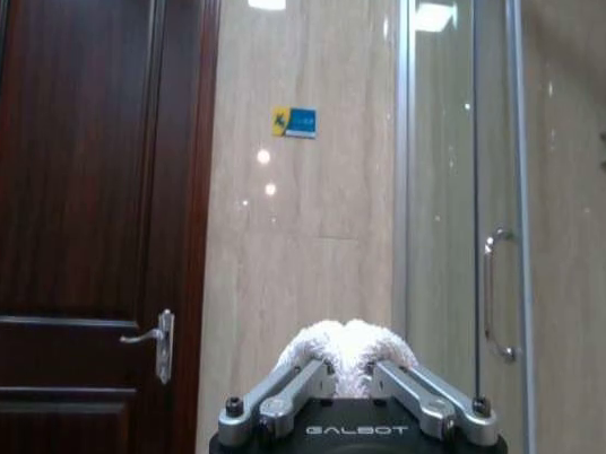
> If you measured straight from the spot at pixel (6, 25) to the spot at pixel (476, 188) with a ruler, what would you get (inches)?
Just about 52.1 inches.
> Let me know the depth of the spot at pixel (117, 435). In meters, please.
Maybe 1.019 meters.
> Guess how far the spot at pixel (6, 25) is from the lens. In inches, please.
Close to 44.4 inches.
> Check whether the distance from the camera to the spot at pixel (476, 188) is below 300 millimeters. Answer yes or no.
no
